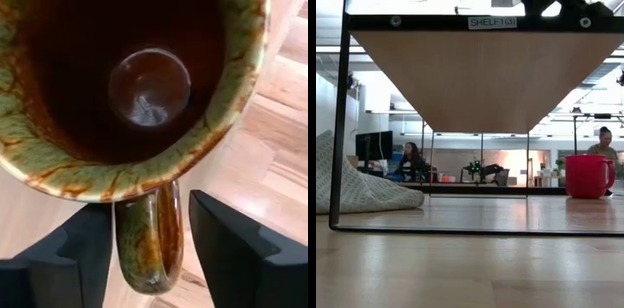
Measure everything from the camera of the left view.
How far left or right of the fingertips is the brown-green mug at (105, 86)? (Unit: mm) left 23
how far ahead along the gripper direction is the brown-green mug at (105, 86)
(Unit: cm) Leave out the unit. 4.9
